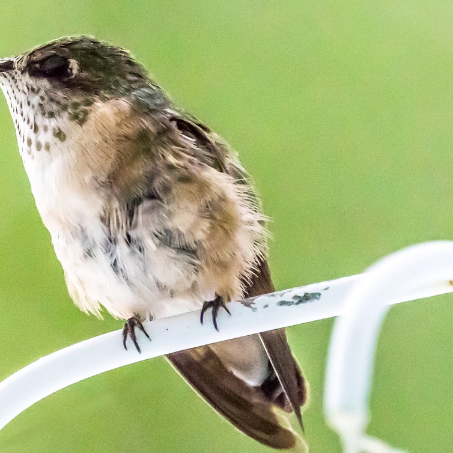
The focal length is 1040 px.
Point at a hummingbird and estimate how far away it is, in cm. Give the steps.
Pixel: (146, 217)
Endpoints: (30, 51), (304, 450)
Apparent size = √((304 - 30)² + (450 - 51)²) = 484 px
True size ≈ 6.3 cm
Depth = focal length × true size / apparent size = 1040 × 6.3 / 484 = 13.5 cm
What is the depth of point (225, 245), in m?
0.132
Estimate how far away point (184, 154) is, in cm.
13.4
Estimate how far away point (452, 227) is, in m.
0.179
